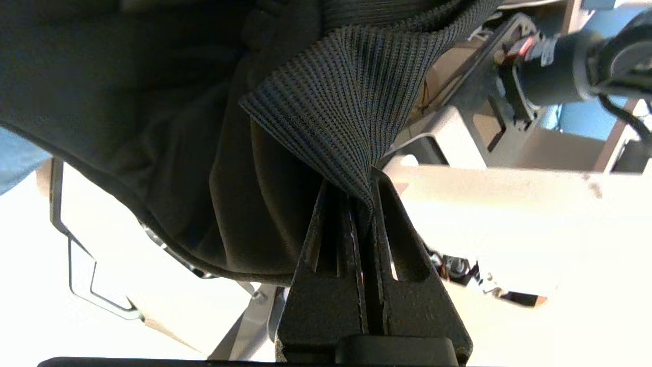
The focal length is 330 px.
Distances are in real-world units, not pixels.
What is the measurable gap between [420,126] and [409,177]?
0.083 m

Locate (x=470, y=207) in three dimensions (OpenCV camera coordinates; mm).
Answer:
(117, 15, 270)

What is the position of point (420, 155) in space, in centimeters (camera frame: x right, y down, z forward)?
(10.5, -3.7, 37.0)

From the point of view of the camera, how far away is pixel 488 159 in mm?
439

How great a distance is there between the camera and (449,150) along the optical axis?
388mm

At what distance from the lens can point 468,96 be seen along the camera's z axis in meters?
0.406

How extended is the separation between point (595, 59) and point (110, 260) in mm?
755

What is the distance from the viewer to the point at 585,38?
1.234 feet

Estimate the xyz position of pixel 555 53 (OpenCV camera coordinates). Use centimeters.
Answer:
(27.3, -16.2, 39.1)

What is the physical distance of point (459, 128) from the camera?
0.395 m

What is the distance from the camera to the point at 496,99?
0.433 metres

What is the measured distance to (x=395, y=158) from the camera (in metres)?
0.362

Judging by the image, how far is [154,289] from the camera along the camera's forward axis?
0.623 meters

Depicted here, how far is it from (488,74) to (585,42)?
0.102 m

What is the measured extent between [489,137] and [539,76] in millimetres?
92

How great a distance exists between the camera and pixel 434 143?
1.228 feet

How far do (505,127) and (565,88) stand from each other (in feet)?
0.258
